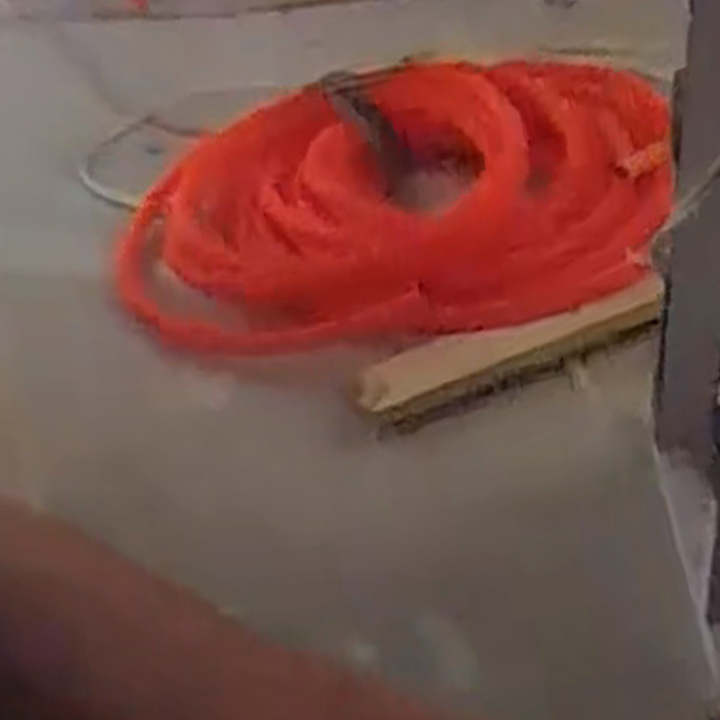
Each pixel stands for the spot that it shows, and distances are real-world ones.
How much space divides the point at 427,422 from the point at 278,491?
129 millimetres

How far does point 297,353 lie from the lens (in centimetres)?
101.2

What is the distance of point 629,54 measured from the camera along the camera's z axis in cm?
162.0

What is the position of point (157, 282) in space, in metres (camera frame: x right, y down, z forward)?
(-0.176, -0.067, 1.138)

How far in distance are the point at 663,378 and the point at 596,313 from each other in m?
0.153

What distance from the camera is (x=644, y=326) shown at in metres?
1.002

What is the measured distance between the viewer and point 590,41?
5.332 feet

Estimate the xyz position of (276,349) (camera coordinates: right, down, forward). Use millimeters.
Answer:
(-65, -8, 1014)

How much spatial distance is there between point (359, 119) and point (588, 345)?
0.322 meters

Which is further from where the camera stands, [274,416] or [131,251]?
[131,251]

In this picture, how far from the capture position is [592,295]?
1.059 m

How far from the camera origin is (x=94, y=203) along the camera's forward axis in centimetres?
126.3

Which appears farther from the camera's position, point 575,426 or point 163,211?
point 163,211

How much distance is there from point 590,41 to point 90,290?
0.832 m

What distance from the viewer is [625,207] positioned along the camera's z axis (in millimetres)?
1115

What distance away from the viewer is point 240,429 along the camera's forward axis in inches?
40.18

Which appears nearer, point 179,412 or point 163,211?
point 179,412

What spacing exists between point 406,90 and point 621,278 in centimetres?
27.6

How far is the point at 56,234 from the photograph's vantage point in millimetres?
1285

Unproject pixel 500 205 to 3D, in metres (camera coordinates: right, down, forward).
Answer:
(0.131, -0.144, 1.201)

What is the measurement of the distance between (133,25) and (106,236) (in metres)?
0.584
